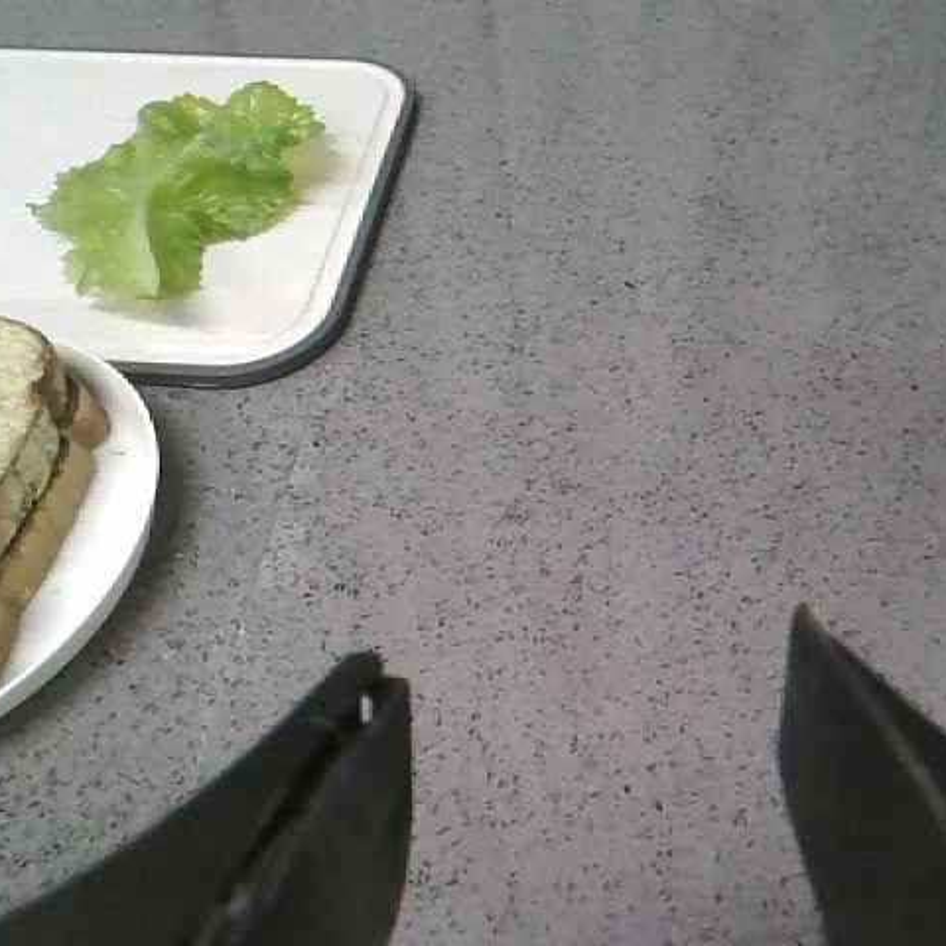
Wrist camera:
The gripper should point straight at the lettuce. How far must it move in each in-plane direction, in inches? -> left by 6.8, then up by 1.2
How far should the end effector advance along its axis to be level with the plate at [101, 550], in inches? -> 7.8
Determine whether the bread is within 22 inches of the end-effector fingertips. Reply YES or NO. -> YES
fingertips to the lettuce, forward component along the tool axis only, in inches? -> 13.9
Is the plate at [101, 550] positioned to the left or right of the gripper in this frame? -> left
